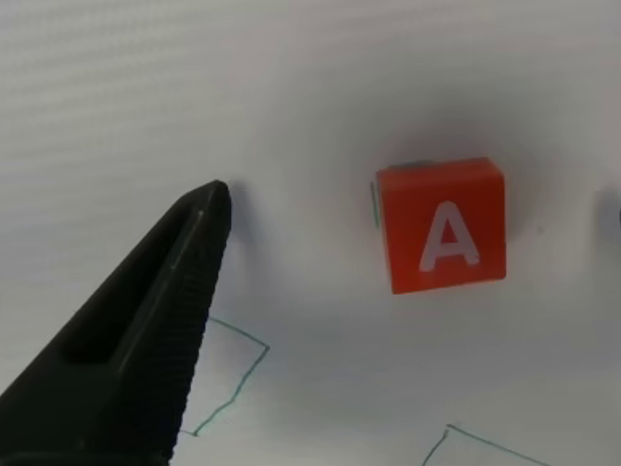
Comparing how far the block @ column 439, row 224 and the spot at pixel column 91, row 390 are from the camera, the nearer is the spot at pixel column 91, row 390.
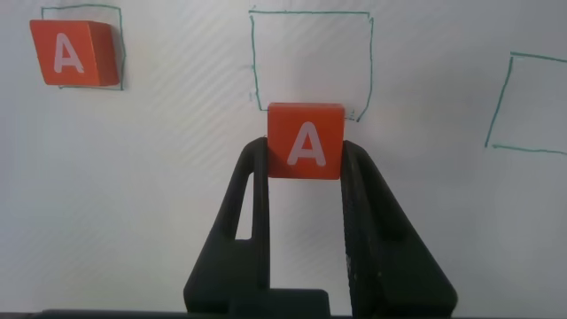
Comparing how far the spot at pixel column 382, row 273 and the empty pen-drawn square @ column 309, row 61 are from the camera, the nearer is the spot at pixel column 382, row 273.
